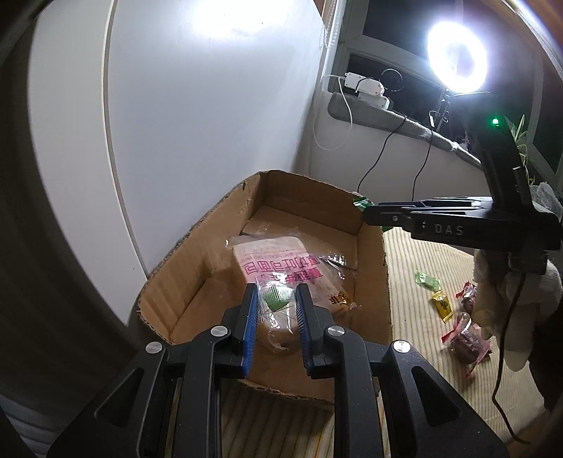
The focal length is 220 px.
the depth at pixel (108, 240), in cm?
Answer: 8.6 cm.
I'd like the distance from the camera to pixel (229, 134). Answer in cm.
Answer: The camera is 19.0 cm from pixel (229, 134).
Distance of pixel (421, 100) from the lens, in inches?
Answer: Around 38.9 in.
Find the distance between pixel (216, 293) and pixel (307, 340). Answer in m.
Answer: Roughly 0.142 m.
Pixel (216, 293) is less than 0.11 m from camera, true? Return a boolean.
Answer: False
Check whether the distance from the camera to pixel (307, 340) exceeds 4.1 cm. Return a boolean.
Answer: True
